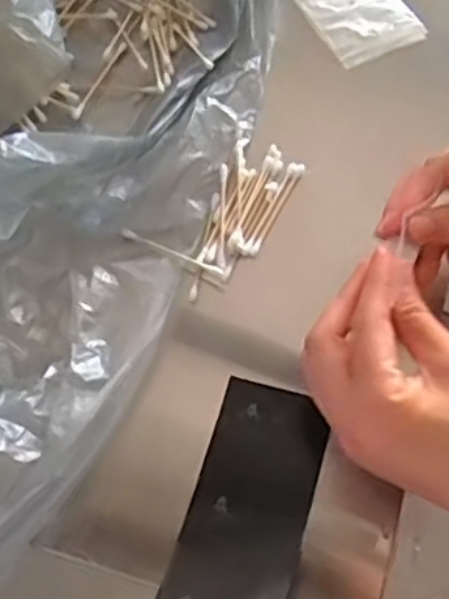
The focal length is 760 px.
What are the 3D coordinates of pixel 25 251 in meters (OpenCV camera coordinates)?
(-0.115, -0.029, 0.455)

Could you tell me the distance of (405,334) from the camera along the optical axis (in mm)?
351

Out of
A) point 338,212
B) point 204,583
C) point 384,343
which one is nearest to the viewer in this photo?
point 384,343

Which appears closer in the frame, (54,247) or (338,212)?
(54,247)

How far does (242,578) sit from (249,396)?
0.093m

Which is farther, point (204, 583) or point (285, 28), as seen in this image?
point (285, 28)

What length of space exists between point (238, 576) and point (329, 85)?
1.086 ft

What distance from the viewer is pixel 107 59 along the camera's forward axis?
53.1 cm

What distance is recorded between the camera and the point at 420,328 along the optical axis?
349mm

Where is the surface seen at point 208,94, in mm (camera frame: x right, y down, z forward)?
(-11, -134, 488)

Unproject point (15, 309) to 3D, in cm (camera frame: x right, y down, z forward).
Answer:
(-11.7, 0.5, 44.6)

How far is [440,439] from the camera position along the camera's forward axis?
32.2 cm

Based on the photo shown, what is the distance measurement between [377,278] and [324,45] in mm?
243

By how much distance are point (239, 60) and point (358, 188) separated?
134 mm

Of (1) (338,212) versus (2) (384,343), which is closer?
(2) (384,343)

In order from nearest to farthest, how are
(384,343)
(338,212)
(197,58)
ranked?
(384,343) → (197,58) → (338,212)

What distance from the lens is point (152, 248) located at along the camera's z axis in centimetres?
47.2

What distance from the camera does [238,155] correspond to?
1.598 feet

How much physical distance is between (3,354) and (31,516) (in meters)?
0.090

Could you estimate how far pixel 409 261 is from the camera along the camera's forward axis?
1.219 ft

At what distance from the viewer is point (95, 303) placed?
444mm

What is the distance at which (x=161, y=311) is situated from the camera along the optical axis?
0.446 m

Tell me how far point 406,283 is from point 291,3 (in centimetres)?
28.7
